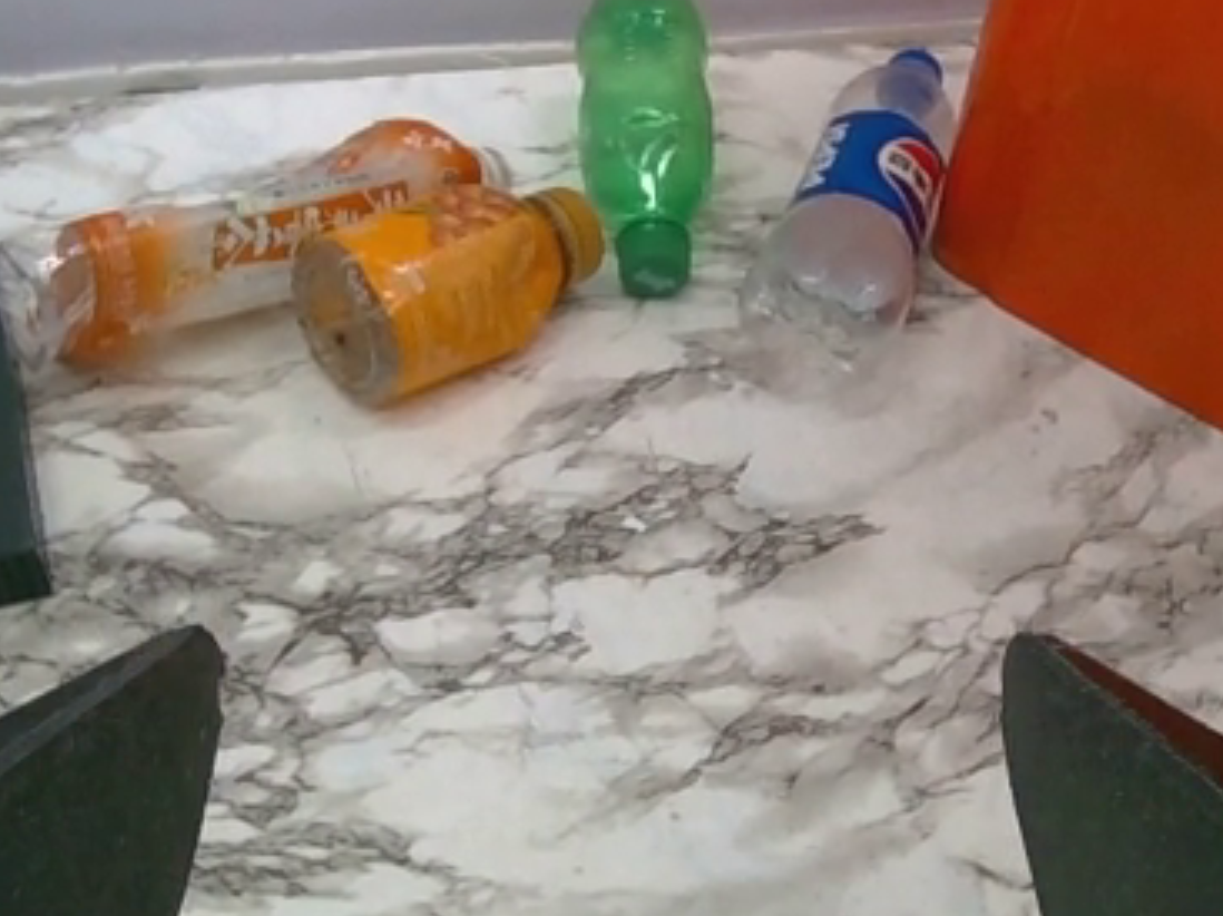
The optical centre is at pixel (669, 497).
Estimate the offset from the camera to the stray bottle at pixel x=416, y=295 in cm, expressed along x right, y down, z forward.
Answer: [-9.0, -7.1, 46.3]
